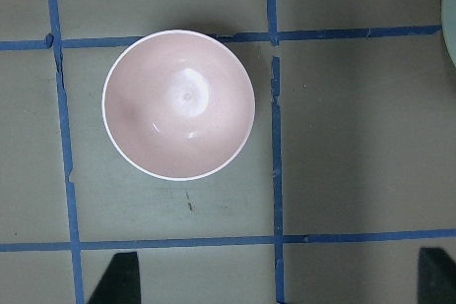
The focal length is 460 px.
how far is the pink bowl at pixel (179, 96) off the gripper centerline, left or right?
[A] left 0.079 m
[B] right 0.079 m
A

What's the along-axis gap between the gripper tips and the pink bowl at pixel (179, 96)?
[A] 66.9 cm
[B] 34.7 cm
B

